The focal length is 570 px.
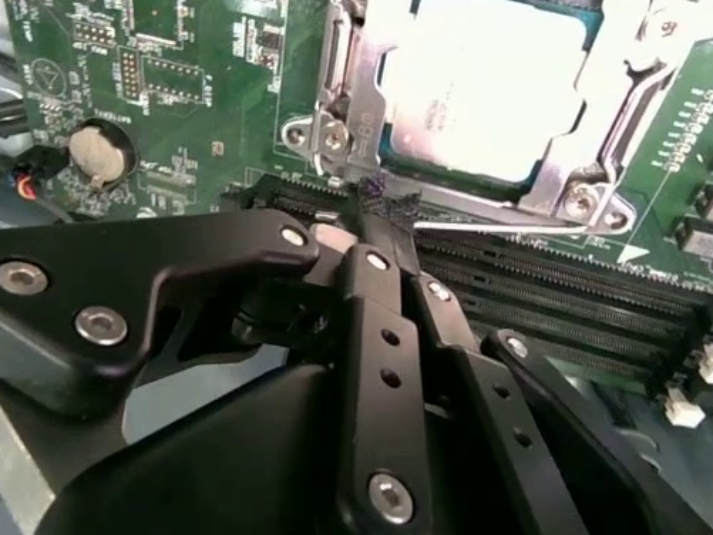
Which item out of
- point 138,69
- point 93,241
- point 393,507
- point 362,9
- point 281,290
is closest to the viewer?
point 393,507

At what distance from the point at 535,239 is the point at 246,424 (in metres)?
0.121

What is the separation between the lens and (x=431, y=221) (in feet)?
0.558

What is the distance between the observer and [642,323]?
0.576ft

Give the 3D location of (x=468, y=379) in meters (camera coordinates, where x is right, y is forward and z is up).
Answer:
(0.019, 0.096, -0.019)

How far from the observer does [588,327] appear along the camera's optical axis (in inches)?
7.15

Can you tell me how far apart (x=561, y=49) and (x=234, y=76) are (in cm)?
8.8

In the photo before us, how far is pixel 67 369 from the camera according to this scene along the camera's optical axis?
0.065 meters

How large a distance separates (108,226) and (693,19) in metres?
0.129

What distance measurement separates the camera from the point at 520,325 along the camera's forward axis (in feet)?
0.618

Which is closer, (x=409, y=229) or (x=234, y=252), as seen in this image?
(x=234, y=252)

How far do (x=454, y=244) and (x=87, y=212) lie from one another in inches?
5.32

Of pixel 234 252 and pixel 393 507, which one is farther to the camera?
pixel 234 252

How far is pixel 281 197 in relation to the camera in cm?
17.5

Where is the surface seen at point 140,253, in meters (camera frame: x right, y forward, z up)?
(-0.034, 0.087, 0.002)

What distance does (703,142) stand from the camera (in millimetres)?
143

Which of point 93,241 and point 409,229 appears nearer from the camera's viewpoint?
point 93,241

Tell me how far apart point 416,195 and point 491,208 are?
0.073 ft

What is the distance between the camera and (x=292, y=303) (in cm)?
11.3

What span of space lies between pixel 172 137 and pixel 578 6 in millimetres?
121

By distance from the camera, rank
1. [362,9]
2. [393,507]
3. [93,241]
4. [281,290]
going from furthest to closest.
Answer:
[362,9]
[281,290]
[93,241]
[393,507]

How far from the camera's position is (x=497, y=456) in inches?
3.15

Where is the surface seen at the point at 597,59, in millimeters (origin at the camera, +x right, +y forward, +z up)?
(55, 131, 48)
